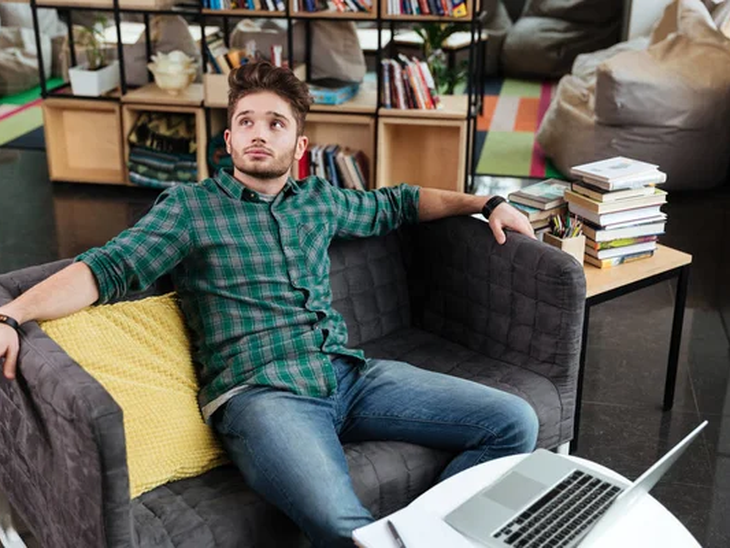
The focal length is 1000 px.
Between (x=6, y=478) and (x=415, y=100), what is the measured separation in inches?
122

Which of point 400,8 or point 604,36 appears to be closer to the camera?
point 400,8

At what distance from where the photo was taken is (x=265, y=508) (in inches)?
77.2

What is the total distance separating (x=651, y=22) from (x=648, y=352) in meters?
4.00

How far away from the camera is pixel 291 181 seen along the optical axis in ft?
7.71

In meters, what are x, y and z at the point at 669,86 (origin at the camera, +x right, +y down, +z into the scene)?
(1.53, -0.94, 5.06)

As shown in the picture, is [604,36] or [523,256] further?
[604,36]

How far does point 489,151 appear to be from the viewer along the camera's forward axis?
5942 mm

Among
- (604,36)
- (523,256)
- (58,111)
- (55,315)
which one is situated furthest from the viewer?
(604,36)

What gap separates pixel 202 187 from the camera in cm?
226

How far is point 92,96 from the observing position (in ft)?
16.9

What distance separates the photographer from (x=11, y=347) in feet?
5.97

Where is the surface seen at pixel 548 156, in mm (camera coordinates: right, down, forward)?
(1055, -673, 5761)

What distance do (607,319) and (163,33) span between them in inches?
118

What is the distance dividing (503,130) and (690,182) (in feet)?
5.08

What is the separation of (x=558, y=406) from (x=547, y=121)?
11.6 feet

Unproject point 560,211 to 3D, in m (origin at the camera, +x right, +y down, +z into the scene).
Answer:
(0.57, -0.18, 2.92)

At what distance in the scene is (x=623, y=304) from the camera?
3852mm

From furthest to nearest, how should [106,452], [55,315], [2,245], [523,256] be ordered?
[2,245] > [523,256] > [55,315] > [106,452]

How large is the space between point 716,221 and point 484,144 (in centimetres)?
172

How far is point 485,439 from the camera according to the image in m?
2.18

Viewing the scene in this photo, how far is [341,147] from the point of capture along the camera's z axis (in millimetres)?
5046

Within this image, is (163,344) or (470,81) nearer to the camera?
(163,344)
